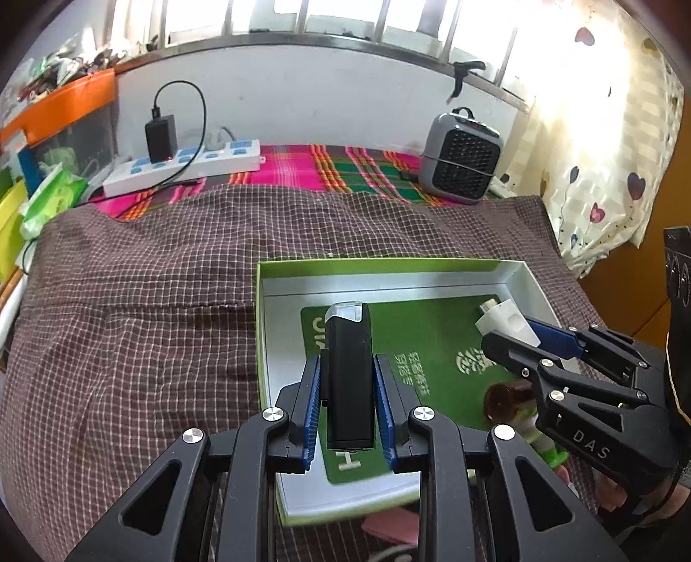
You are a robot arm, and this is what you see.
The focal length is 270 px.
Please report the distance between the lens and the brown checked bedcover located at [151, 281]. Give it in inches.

6.6 in

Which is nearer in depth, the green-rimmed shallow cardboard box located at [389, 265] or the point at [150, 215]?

the green-rimmed shallow cardboard box located at [389, 265]

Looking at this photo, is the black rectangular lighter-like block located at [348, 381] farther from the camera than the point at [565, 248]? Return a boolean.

false

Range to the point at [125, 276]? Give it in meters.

0.161 m

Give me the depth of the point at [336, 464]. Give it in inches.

4.9 in

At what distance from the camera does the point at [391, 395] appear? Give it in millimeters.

89 mm

